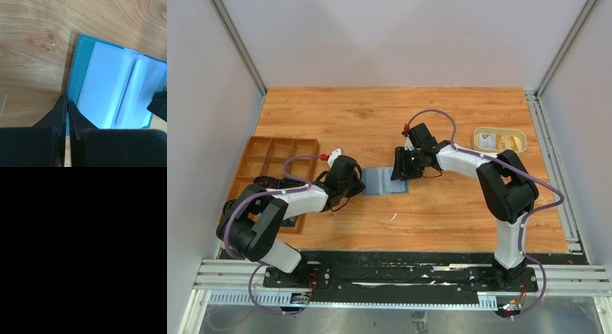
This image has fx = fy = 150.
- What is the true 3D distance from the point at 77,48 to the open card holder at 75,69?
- 2 cm.
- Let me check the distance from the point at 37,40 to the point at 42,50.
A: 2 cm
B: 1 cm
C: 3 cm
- B: 1 cm
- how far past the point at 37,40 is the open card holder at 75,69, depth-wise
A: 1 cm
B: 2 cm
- B: 2 cm
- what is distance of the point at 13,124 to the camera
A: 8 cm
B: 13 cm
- B: 13 cm
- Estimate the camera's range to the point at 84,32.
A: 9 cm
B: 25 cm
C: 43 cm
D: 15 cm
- D: 15 cm
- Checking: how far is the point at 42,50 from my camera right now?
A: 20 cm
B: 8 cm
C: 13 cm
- C: 13 cm
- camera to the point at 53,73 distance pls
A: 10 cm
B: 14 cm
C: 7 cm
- B: 14 cm
